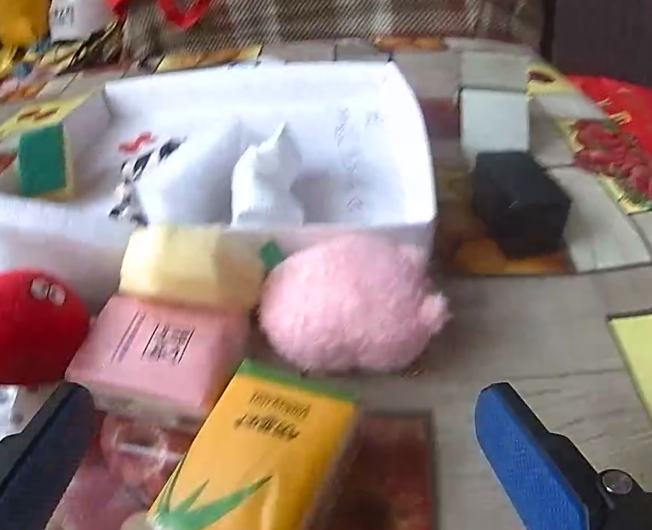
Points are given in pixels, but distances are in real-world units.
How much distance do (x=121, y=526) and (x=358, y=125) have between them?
0.341 m

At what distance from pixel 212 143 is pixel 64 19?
82.5 centimetres

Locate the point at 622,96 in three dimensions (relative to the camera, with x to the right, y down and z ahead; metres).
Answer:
(0.499, -0.272, 0.598)

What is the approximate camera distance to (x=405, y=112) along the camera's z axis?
0.339m

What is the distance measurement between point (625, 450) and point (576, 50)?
28.54 inches

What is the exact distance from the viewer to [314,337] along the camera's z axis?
0.568ft

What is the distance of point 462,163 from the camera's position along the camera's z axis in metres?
0.336

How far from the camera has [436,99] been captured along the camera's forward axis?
16.73 inches

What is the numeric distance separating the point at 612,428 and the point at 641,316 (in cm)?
7.7

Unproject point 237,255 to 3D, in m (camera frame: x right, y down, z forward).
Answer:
(-0.036, -0.004, 0.182)

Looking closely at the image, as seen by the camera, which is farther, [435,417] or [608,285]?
[608,285]

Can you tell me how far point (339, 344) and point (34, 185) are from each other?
0.266 metres

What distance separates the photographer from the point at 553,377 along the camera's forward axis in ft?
0.605

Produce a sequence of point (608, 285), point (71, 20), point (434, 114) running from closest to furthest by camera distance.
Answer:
1. point (608, 285)
2. point (434, 114)
3. point (71, 20)

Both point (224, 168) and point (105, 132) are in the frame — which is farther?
point (105, 132)

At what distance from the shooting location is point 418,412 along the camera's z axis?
0.179 meters

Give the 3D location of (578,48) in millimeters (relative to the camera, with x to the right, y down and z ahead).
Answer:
(443, -365, 631)

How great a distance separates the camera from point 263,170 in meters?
0.263

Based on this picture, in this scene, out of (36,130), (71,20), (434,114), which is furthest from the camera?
(71,20)

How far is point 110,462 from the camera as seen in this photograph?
0.162m

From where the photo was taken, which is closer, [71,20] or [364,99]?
[364,99]

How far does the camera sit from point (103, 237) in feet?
0.648

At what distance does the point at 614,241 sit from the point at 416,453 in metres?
0.192
